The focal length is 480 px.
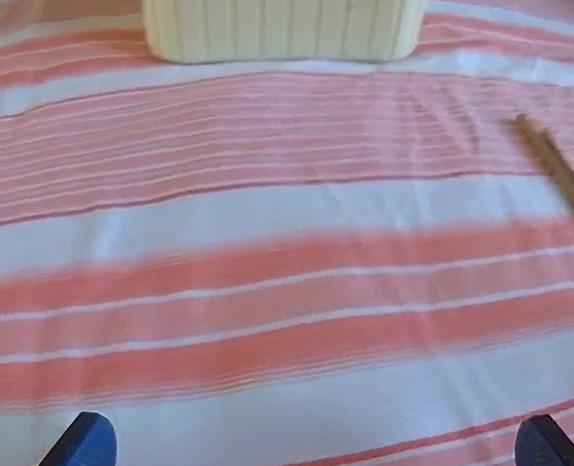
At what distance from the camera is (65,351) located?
0.142 meters

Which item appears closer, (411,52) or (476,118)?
(476,118)

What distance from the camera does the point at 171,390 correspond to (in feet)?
0.447

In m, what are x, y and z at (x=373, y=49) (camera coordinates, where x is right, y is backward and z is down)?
(0.048, -0.256, -0.105)

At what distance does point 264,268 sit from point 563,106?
0.711ft

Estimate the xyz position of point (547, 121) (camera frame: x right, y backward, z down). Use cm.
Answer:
(14.7, -24.2, -6.7)

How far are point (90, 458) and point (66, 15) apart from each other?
0.313m

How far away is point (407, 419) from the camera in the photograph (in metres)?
0.132

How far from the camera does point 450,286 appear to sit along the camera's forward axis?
165mm

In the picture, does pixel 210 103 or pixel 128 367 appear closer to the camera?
pixel 128 367

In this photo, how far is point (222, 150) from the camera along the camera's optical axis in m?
0.204

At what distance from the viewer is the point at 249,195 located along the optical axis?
188mm

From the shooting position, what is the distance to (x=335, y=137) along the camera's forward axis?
21.4 cm

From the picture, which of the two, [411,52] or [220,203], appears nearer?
[220,203]

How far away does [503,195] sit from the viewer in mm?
198

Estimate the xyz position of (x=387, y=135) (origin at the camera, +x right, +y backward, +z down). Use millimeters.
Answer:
(46, -218, -46)

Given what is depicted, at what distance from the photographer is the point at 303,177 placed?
197 millimetres

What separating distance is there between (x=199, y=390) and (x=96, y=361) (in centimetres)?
3.5

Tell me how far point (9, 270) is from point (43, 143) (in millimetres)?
74

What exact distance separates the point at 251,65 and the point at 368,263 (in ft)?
0.461

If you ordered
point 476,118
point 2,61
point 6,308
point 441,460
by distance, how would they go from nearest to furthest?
point 441,460 < point 6,308 < point 476,118 < point 2,61

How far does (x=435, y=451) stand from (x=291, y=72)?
0.198 meters

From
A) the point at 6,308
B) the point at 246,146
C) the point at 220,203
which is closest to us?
the point at 6,308
